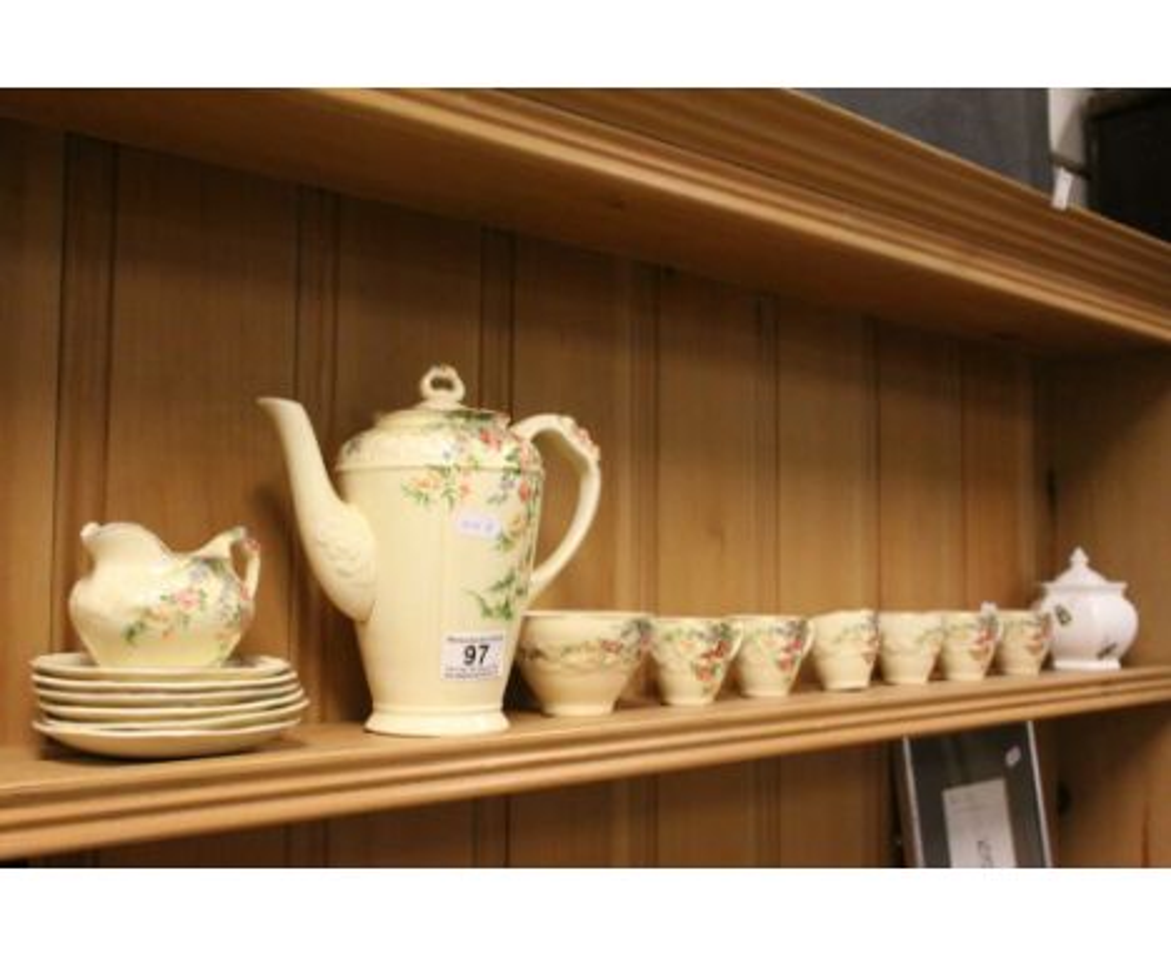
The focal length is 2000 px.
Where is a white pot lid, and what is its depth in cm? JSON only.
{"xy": [1082, 576], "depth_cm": 175.7}
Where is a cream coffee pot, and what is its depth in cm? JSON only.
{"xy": [434, 546], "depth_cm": 118.7}
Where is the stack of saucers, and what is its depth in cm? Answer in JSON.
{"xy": [166, 706], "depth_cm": 105.3}
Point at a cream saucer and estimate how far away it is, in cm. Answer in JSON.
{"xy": [183, 722], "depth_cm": 105.6}
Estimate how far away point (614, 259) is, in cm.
147.7
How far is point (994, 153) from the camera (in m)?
1.724
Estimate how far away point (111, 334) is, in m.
1.198
